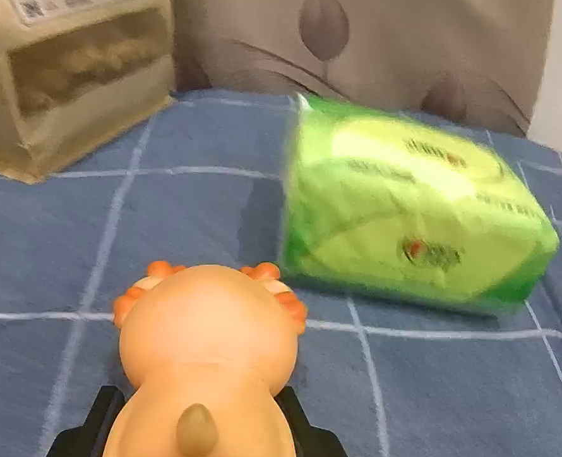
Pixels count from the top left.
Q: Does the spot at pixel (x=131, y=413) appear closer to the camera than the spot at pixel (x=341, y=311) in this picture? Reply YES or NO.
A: YES
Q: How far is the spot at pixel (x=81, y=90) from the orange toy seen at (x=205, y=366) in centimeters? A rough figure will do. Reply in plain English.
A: Straight line: 23 centimeters.
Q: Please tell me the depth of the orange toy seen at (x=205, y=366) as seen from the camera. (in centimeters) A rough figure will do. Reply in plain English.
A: I'd estimate 9 centimeters.
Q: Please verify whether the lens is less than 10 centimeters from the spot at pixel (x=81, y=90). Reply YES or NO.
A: NO
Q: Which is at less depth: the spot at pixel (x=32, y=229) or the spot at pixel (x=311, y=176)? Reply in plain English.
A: The closer one is the spot at pixel (x=311, y=176).
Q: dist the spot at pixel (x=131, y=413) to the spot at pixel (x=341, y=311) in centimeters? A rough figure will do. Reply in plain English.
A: Straight line: 12 centimeters.
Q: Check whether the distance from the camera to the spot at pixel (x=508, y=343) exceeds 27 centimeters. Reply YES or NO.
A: NO
